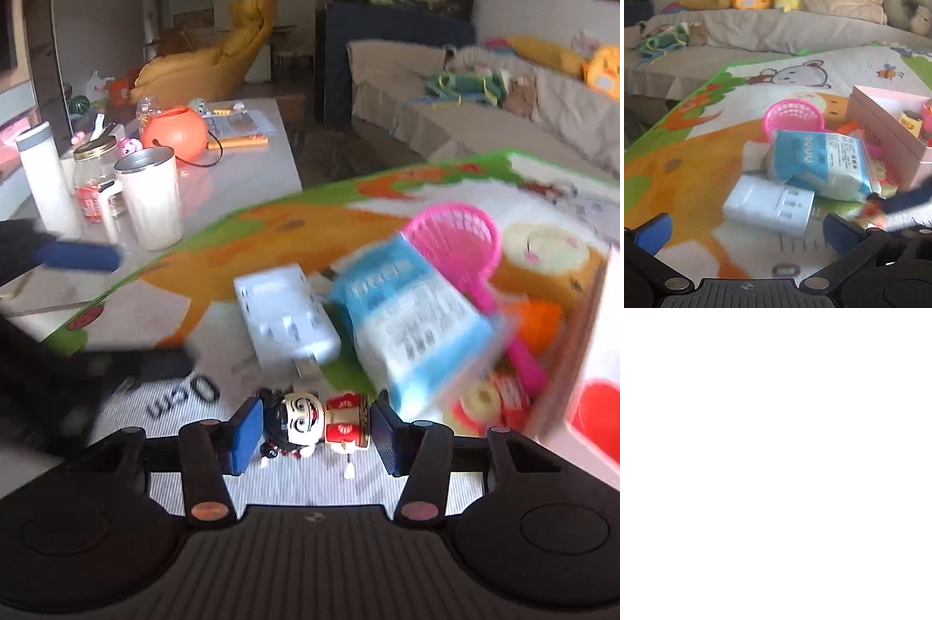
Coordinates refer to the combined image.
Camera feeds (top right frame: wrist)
How far apart are the adapter @ (768, 205) and the grey sofa @ (746, 33) in real space, point to point?
a) 143.8 cm b) 337.1 cm c) 515.9 cm d) 220.2 cm
a
Along its longest axis, how long is the adapter @ (768, 205)?
a) 4.9 cm b) 12.6 cm c) 7.9 cm
c
Give the depth of the grey sofa @ (746, 33) relative to the camera.
a) 245.8 cm b) 436.8 cm c) 138.3 cm
c
